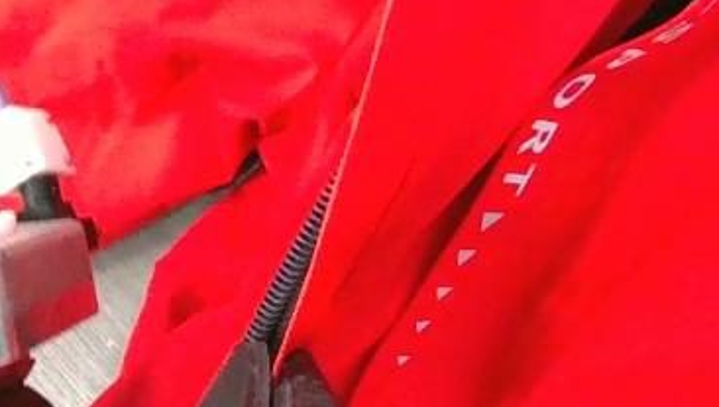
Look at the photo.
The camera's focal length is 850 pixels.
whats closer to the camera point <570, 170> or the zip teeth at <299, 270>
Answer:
the zip teeth at <299, 270>
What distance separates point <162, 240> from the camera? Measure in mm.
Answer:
about 374mm
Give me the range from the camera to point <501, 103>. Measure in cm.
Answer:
about 16.2cm
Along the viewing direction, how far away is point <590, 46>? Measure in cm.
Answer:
about 17.6cm
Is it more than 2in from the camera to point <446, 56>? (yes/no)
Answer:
yes
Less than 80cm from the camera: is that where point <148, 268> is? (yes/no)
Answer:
yes
